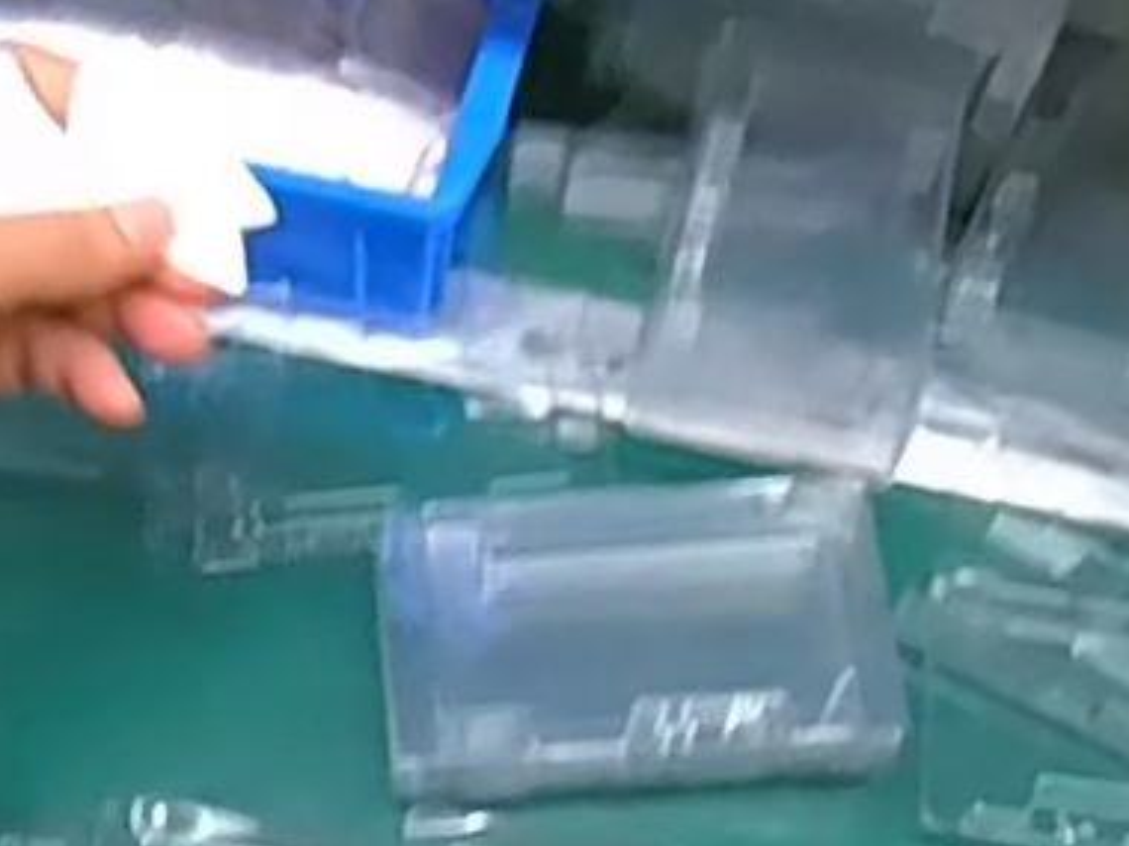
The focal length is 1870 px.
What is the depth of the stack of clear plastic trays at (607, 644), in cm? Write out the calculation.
Endpoints: (379, 661), (892, 620)
Real size ≈ 13.4 cm
Size in the image = √((892 - 379)² + (661 - 620)²) = 515 px
Depth = focal length × real size / size in the image = 1870 × 13.4 / 515 = 48.7 cm
